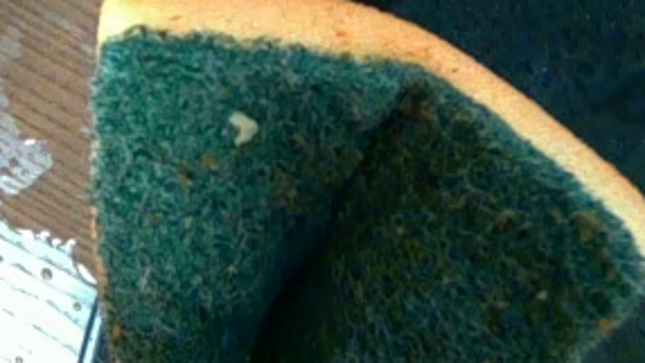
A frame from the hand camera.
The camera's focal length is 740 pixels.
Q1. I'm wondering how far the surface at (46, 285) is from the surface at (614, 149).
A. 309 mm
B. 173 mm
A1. B.

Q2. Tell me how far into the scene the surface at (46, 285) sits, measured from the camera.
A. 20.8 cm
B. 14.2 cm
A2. A.

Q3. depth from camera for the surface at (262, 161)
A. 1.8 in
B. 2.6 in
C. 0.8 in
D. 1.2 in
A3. B.

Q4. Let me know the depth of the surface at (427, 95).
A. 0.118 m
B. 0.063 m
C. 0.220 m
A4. B.

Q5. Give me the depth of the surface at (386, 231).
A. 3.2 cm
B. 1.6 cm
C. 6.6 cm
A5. C.

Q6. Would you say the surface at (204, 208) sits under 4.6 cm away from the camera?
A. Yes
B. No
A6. B.

